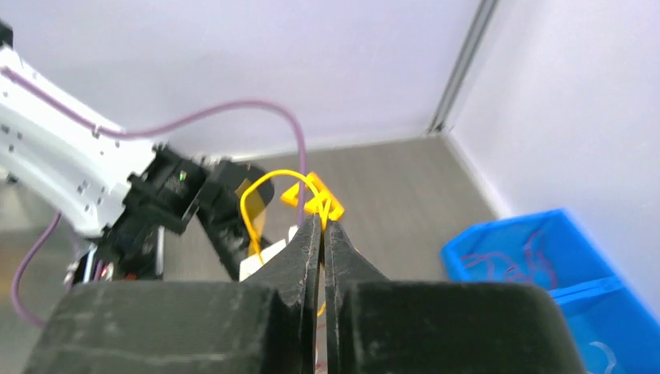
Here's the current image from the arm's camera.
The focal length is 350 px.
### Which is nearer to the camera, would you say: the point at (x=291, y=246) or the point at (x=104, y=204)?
The point at (x=291, y=246).

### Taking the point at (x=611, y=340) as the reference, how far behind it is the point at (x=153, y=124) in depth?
The point at (x=153, y=124) is 183 mm farther back.

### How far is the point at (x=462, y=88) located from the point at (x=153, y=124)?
Somewhere around 754 mm.

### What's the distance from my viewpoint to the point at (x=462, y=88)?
The camera is 882 mm from the point at (x=462, y=88).

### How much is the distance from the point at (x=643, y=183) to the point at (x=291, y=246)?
Roughly 637 mm.

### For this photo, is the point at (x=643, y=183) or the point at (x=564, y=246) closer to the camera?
Closer: the point at (x=643, y=183)

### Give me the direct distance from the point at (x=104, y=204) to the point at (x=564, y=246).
~784 mm

